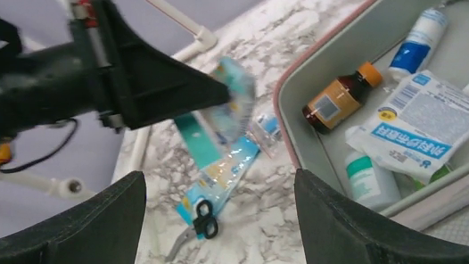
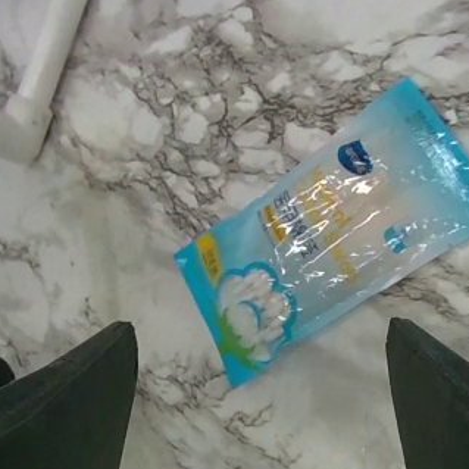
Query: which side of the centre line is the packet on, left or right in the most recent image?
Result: right
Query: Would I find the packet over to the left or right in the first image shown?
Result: right
